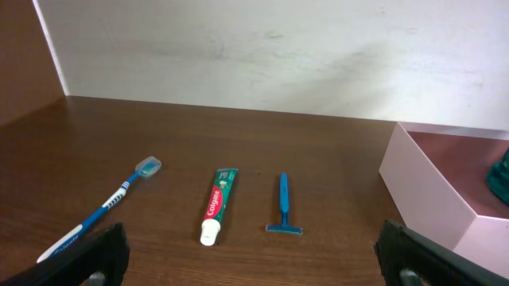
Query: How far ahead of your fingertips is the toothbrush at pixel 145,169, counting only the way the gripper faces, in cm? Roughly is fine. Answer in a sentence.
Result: The toothbrush at pixel 145,169 lies ahead of the gripper tips, along the gripper axis, by 26 cm.
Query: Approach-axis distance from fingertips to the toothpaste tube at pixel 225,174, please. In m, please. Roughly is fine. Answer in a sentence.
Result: The approach-axis offset between the TCP and the toothpaste tube at pixel 225,174 is 0.25 m.
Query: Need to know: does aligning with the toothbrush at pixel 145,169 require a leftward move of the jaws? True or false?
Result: true
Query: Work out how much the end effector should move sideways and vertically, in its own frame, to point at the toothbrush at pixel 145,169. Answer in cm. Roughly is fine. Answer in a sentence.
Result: Aligning the claw with the toothbrush at pixel 145,169 in the tool frame takes 16 cm to the left and 13 cm down.
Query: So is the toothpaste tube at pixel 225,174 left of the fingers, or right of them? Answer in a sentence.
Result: The toothpaste tube at pixel 225,174 lies to the gripper's left.
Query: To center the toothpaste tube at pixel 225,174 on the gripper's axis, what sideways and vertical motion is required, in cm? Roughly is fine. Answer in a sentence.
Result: The alignment correction needed for the toothpaste tube at pixel 225,174 in the end effector's frame is 4 cm to the left and 14 cm down.
